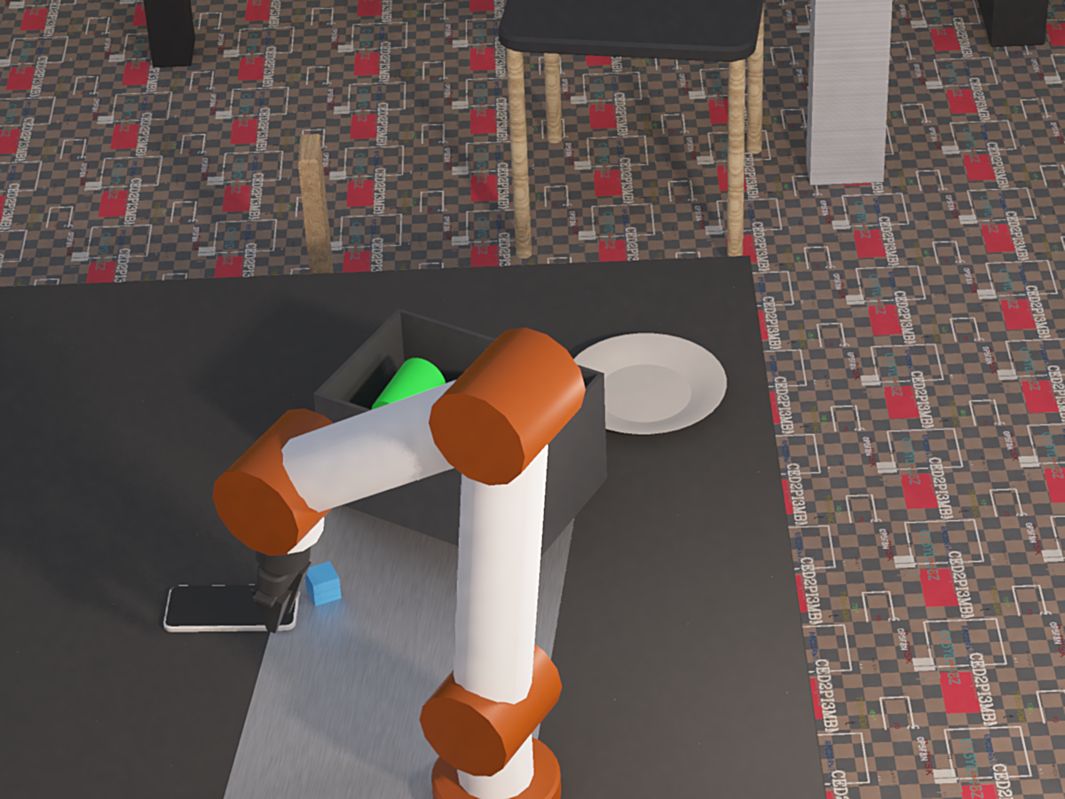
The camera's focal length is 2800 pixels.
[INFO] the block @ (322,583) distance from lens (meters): 3.4
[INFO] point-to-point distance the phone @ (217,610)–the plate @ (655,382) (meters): 0.7
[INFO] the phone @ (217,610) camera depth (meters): 3.4
